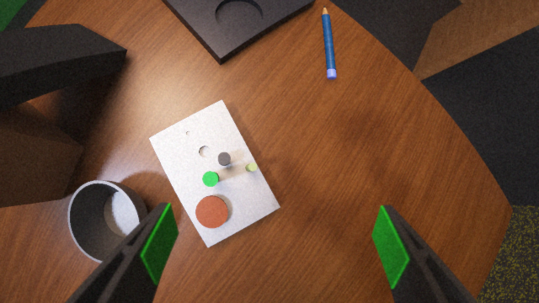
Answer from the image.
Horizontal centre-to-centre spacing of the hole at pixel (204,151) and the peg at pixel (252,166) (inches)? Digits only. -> 1.7
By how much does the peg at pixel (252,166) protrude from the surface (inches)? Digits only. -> 1.2
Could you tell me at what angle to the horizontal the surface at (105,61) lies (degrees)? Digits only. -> 90
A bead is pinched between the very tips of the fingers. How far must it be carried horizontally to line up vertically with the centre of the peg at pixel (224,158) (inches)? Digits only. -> 1.4
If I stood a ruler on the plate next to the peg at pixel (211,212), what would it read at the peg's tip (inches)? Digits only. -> 0.4
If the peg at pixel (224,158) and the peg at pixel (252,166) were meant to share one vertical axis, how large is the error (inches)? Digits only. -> 1.0
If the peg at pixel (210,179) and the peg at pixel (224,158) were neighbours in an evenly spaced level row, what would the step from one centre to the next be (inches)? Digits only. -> 0.7
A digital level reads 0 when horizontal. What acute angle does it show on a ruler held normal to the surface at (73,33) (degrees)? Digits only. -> 34
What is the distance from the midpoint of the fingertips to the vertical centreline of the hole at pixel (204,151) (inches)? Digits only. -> 2.1
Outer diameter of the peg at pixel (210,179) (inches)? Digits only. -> 0.4
